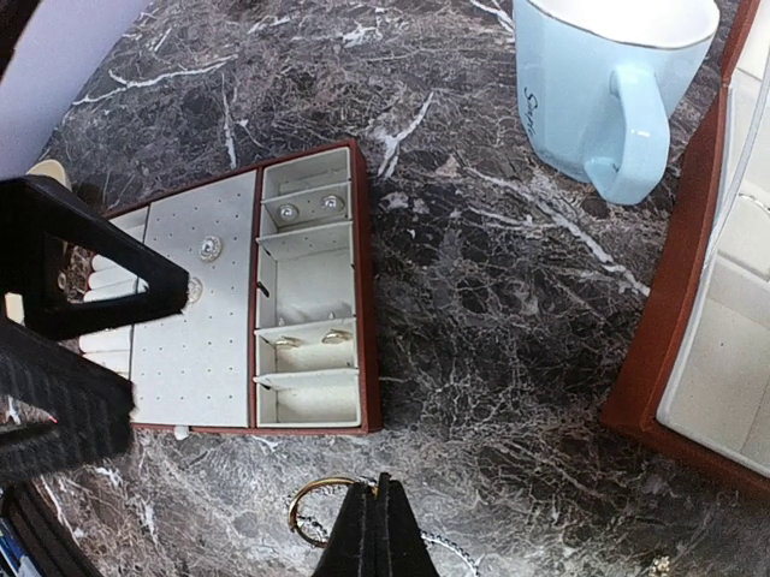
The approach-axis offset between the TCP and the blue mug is 69 mm.
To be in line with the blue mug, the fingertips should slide 77 mm right.
